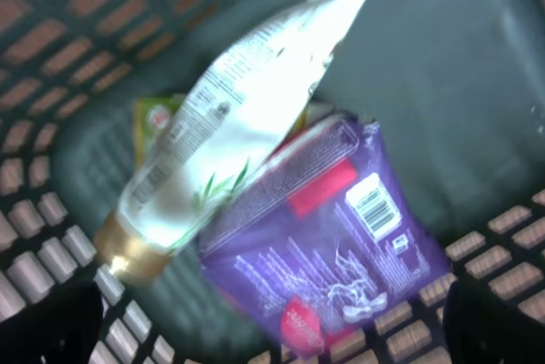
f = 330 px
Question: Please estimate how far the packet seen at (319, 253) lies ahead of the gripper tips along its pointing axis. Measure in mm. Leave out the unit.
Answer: 76

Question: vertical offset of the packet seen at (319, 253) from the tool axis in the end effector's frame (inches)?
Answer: 1.7 down

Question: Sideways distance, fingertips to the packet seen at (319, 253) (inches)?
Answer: 1.2 to the right

